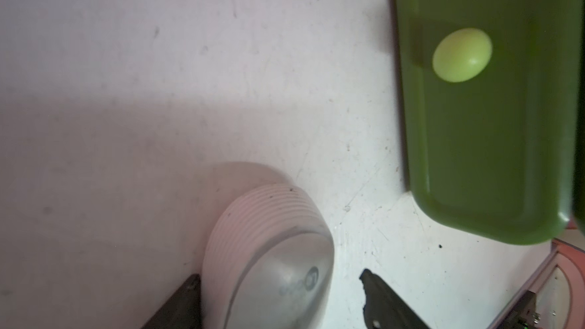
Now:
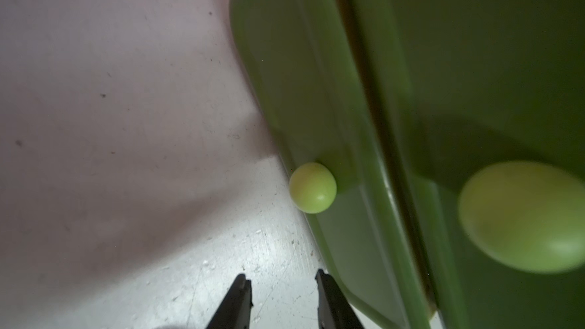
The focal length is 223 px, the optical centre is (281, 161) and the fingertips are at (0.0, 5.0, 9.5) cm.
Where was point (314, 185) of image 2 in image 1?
[468, 47]
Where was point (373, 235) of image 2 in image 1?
[526, 103]
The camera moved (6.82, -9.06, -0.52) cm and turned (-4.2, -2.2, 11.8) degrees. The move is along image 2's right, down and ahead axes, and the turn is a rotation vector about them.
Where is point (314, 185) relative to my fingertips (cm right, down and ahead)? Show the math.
Match in image 1: (468, 47)
Lens distortion: small
Corrected for the turn = (468, 47) rotated by (4.2, 2.2, -11.8) degrees = (461, -19)
Parallax in y = -19 − 185 = -204 px
Pixels from centre = -19 − 161 = -180 px
Depth = (focal length × move down − pixels from centre × move ahead) ÷ parallax = (223 × (-9.06) − (-180) × (-0.52)) ÷ (-204) = (-2020.38 − 93.6) ÷ (-204) = -2113.98 ÷ (-204) = 10.4 cm
Right of the camera = (x − centre x) × depth ÷ focal length = (314 − 281) × 10.4 ÷ 223 = 1.5 cm
Down from the camera = (y − centre y) × depth ÷ focal length = (185 − 161) × 10.4 ÷ 223 = 1.1 cm
Offset = (right, down, depth) − fingertips = (1.5, 1.1, 10.4) − (0.0, 5.0, 9.5) = (1.5, -3.9, 0.9) cm
Between the fingers? no
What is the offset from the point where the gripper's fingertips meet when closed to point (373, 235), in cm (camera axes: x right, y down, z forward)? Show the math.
Match in image 1: (526, 103)
Lens distortion: small
Corrected for the turn = (526, 103) rotated by (4.2, 2.2, -11.8) degrees = (534, 28)
Parallax in y = 28 − 235 = -207 px
Pixels from centre = 28 − 161 = -133 px
Depth = (focal length × move down − pixels from centre × move ahead) ÷ parallax = (223 × (-9.06) − (-133) × (-0.52)) ÷ (-207) = (-2020.38 − 69.16) ÷ (-207) = -2089.54 ÷ (-207) = 10.1 cm
Right of the camera ≈ 4.1 cm
Down from the camera ≈ 3.2 cm
Offset = (right, down, depth) − fingertips = (4.1, 3.2, 10.1) − (0.0, 5.0, 9.5) = (4.1, -1.8, 0.6) cm
Between the fingers? maybe
